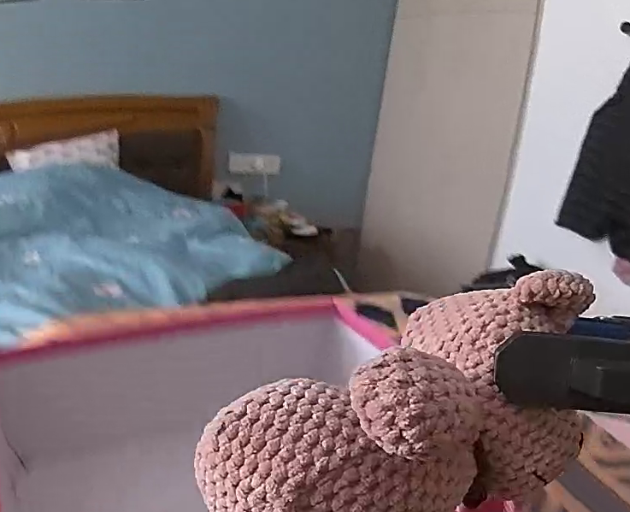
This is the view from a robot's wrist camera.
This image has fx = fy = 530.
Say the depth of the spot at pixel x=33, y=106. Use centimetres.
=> 184.2 cm
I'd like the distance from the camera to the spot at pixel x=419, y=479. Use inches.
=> 4.0 in
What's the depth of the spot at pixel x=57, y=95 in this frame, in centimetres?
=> 192.8 cm
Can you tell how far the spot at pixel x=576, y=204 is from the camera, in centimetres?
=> 164.2 cm
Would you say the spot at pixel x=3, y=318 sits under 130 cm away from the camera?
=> yes
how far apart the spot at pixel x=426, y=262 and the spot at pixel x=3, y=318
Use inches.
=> 73.4 in
